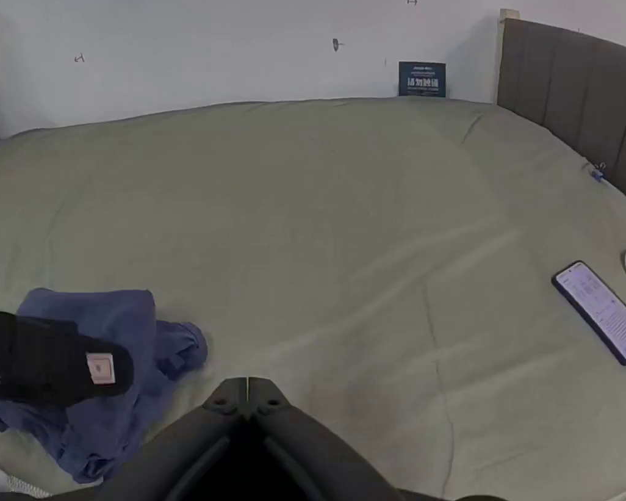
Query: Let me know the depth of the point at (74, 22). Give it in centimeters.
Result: around 89.4 cm
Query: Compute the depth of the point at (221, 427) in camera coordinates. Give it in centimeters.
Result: around 7.8 cm
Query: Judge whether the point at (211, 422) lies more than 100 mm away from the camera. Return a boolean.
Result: false
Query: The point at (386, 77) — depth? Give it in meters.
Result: around 1.116 m
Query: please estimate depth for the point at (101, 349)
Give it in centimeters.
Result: around 19.8 cm
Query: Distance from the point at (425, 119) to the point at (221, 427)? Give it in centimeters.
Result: around 95.7 cm
